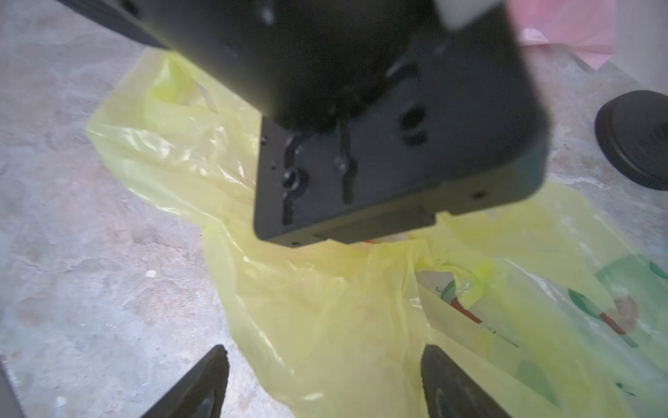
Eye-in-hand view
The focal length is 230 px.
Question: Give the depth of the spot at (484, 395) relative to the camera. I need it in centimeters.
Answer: 6.6 cm

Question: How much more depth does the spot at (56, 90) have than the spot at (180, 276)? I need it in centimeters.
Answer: 5.7 cm

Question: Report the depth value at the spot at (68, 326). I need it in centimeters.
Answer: 21.2 cm

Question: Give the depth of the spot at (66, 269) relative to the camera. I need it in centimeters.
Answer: 22.6 cm

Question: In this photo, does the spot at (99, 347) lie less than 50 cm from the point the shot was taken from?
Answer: yes

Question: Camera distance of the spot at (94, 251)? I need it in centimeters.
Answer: 23.1 cm

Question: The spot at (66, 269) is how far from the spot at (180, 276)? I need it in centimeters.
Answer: 11.1 cm

